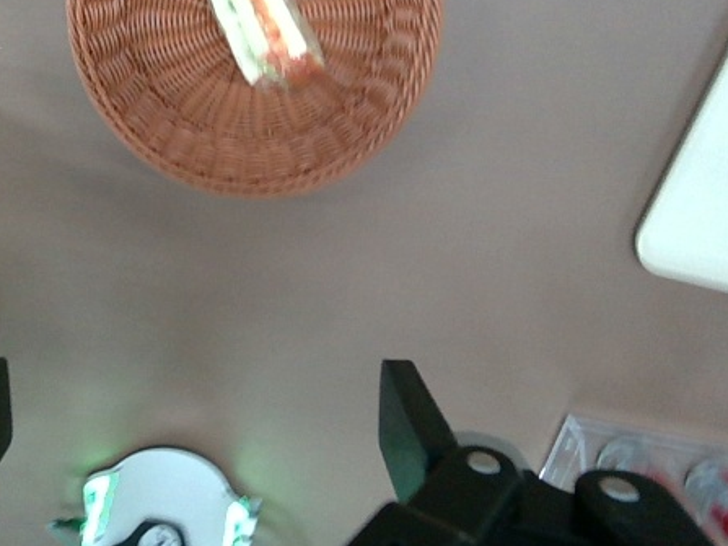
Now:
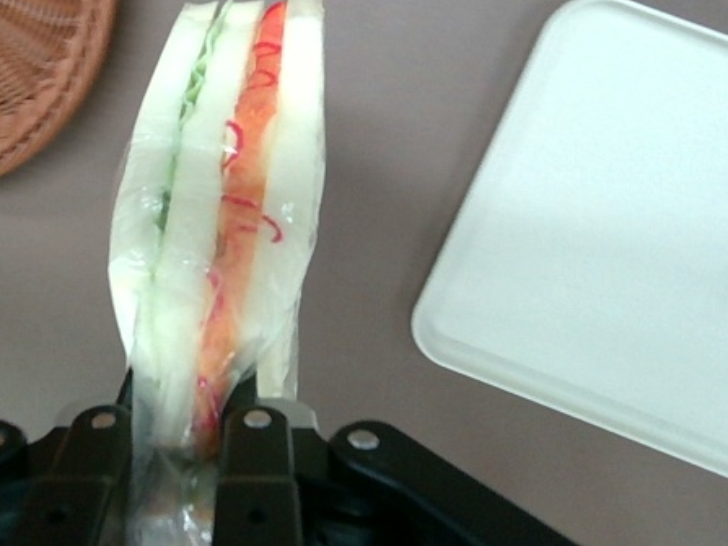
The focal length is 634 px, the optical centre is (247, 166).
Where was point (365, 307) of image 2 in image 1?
[599, 236]
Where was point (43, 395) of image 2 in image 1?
[339, 336]
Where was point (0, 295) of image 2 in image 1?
[304, 266]
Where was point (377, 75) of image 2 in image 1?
[614, 63]
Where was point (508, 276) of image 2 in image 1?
[711, 200]
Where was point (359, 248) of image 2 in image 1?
[595, 194]
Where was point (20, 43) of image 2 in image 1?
[332, 69]
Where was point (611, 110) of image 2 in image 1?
out of view
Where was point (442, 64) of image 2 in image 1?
[665, 50]
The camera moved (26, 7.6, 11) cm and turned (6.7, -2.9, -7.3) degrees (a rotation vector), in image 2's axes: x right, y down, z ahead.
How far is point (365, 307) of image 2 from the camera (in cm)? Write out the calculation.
In image 1: (599, 236)
Lens distortion: small
With the camera's turn undone = (599, 236) rotated by (-6.7, 2.9, 7.3) degrees = (634, 365)
Shift in x = 634 - 365 = 269 px
Pixels from centre = 634 - 247 = 387 px
Depth = (focal length * move right - pixels from centre * move ahead) / shift = (634 * 26 - 387 * 11) / 269 = (16484 - 4257) / 269 = 12227 / 269 = 45.5 cm
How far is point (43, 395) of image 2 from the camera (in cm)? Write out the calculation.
In image 1: (339, 336)
Lens distortion: small
With the camera's turn undone = (339, 336) rotated by (-6.7, 2.9, 7.3) degrees = (348, 433)
Shift in x = 348 - 43 = 305 px
Pixels from centre = 348 - 247 = 101 px
Depth = (focal length * move right - pixels from centre * move ahead) / shift = (634 * 26 - 101 * 11) / 305 = (16484 - 1111) / 305 = 15373 / 305 = 50.4 cm
